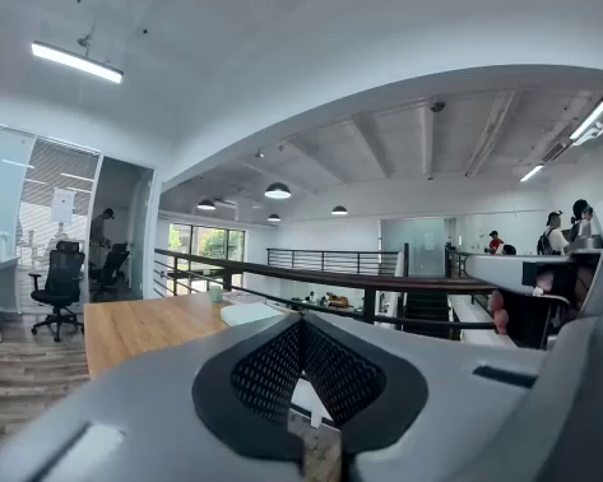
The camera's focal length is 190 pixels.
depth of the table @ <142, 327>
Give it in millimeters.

Around 680 mm.

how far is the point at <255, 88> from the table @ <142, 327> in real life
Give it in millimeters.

Around 2191 mm.

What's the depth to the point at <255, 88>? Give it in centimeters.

Close to 161.6 cm.

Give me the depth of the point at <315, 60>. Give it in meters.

I'd estimate 1.216 m.

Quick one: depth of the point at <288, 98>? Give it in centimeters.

About 132.9 cm from the camera.

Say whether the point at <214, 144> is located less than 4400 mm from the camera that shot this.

Yes.

